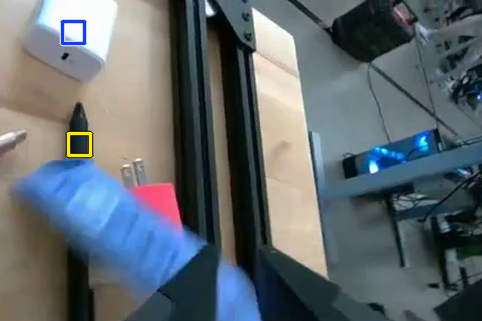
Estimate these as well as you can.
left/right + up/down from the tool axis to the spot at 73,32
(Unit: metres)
left: 0.081 metres; up: 0.072 metres

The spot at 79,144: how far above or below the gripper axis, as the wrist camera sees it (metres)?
up: 0.016 metres

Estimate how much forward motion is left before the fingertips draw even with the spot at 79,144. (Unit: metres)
0.098 metres

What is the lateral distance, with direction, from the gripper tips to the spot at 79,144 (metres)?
left: 0.081 metres

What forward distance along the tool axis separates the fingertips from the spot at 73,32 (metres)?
0.109 metres

